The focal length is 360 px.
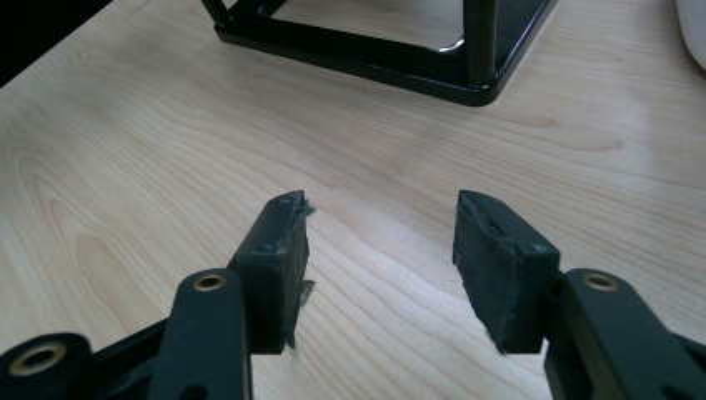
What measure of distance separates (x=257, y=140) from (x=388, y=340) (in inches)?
6.47

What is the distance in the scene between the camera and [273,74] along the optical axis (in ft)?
0.961

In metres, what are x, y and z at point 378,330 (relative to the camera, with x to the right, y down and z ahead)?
(0.012, 0.061, 0.169)

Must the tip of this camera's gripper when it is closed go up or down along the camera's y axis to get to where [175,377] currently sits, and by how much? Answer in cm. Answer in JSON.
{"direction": "down", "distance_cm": 1.8}

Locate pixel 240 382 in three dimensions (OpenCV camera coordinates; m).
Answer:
(-0.015, 0.024, 0.048)

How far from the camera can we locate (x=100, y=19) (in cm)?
45.5

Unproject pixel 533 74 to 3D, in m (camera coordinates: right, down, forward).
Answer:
(0.111, -0.076, 0.219)

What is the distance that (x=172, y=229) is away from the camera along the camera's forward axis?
23.8cm

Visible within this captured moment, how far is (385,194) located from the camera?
0.205 meters

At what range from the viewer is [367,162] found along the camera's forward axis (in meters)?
0.221

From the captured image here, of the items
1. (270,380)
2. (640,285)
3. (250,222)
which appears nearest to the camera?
(640,285)

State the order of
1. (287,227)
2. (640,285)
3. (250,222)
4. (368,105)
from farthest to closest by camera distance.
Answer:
1. (368,105)
2. (250,222)
3. (640,285)
4. (287,227)

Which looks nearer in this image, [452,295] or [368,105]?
[452,295]

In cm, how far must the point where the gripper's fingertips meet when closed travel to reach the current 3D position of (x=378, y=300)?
7.6

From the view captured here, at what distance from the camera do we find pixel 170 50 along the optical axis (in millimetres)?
362

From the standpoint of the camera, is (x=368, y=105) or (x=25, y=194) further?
(x=25, y=194)

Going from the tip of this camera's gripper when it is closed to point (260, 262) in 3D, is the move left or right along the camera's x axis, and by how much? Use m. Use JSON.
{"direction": "left", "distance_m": 0.027}

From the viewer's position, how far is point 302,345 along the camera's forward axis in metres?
0.175

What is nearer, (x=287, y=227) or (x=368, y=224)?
(x=287, y=227)

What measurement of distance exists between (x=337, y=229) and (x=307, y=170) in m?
0.049

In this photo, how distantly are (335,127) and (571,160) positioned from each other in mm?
140

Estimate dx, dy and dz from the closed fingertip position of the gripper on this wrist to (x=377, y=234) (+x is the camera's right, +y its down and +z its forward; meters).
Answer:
(0.005, 0.012, 0.082)

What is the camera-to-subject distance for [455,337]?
0.158 metres

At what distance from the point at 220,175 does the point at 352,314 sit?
13.8 centimetres

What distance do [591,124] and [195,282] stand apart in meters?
0.207

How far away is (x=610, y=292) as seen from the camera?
0.064m

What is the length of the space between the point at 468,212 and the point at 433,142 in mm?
127
